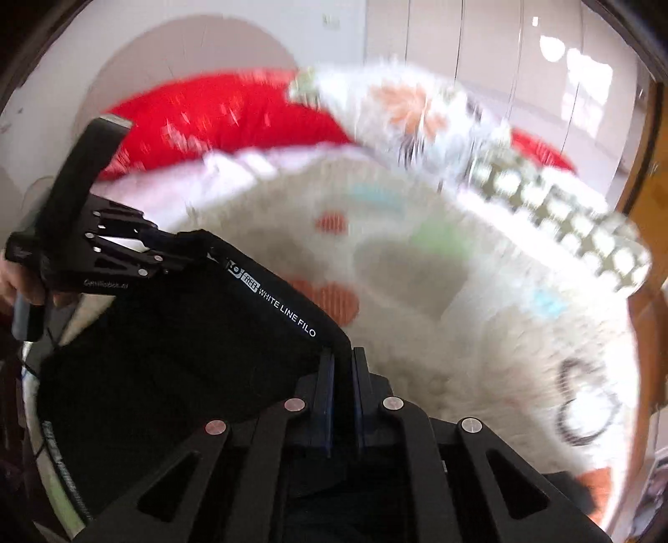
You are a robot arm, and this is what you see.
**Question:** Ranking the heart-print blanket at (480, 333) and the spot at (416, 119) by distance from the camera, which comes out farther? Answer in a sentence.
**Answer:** As for the heart-print blanket at (480, 333) and the spot at (416, 119), the farther away is the spot at (416, 119).

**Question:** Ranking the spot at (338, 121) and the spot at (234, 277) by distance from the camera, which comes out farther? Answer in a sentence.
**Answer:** As for the spot at (338, 121) and the spot at (234, 277), the farther away is the spot at (338, 121).

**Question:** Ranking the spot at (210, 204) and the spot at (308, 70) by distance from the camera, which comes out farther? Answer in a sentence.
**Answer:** As for the spot at (210, 204) and the spot at (308, 70), the farther away is the spot at (308, 70).

